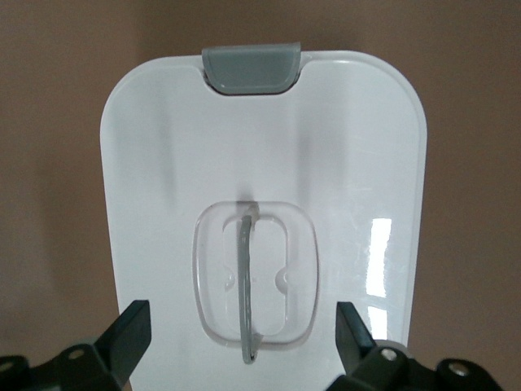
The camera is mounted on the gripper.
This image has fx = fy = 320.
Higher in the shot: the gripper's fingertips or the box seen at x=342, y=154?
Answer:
the box seen at x=342, y=154
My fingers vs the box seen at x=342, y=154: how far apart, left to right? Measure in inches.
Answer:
right by 2.5 in
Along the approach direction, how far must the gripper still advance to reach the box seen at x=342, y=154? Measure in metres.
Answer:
0.058 m
